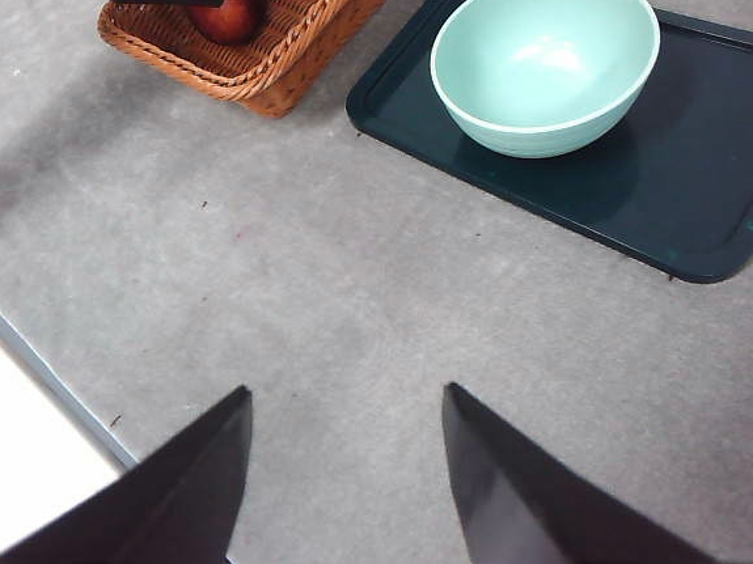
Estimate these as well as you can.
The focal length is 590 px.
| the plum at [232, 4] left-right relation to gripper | left |
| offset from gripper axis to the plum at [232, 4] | 0.08 m left / 0.09 m up |
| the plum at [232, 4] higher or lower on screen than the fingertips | higher |
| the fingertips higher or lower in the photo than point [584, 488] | higher |
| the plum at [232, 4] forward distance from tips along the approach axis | 0.38 m |
